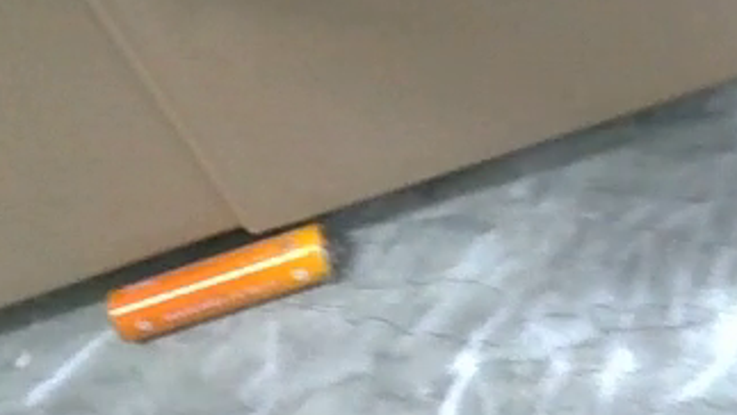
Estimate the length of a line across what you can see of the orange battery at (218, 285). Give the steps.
Physical size ≈ 4.3 cm
Opposite edges: (112, 321), (326, 249)
Size in pixels = √((326 - 112)² + (321 - 249)²) = 226 px
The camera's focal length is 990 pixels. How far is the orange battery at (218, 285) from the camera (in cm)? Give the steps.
Depth = focal length · physical size / size in pixels = 990 · 4.3 / 226 = 18.8 cm
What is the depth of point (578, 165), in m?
0.18
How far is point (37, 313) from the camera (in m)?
0.20
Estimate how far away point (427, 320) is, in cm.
17.3
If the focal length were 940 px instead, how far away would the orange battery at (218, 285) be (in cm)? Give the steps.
Depth = focal length · physical size / size in pixels = 940 · 4.3 / 226 = 17.9 cm
